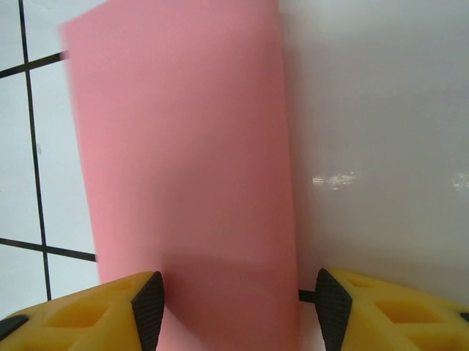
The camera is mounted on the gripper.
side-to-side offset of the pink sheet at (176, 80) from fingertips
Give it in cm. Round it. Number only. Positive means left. 2
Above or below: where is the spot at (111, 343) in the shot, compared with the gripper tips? below
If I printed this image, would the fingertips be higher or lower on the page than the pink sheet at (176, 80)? lower
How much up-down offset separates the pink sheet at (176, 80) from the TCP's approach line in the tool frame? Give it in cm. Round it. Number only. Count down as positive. -6
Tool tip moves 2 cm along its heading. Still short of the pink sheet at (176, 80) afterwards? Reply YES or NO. YES
